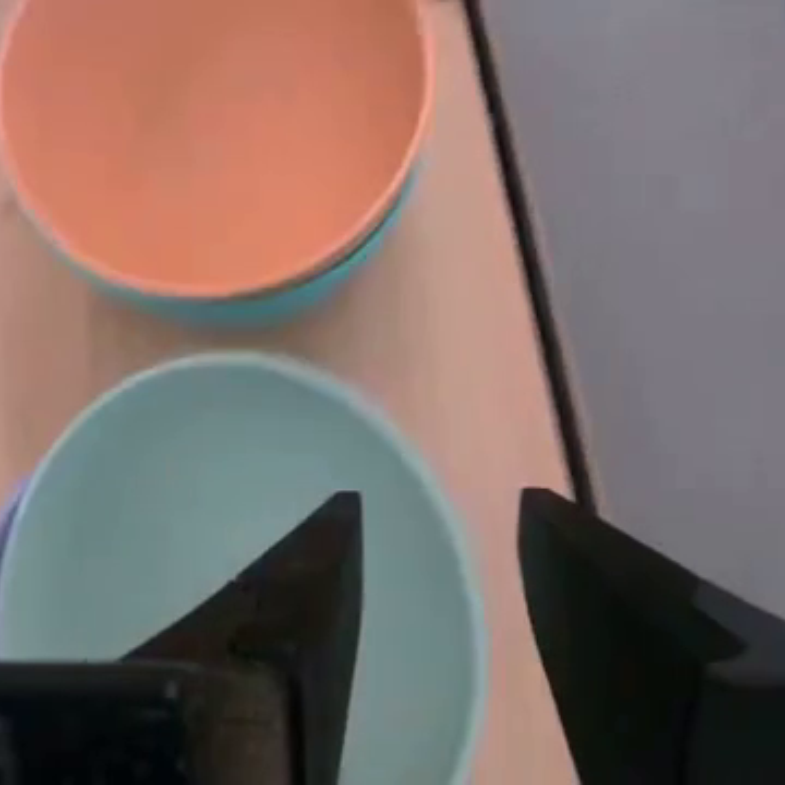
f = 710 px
How far ahead of the fingertips is the cyan bowl at column 208, row 450, measured along the gripper's pointing direction?
Approximately 4.5 in.
sideways move needed to align with the cyan bowl at column 208, row 450?
Left by 2.5 in.
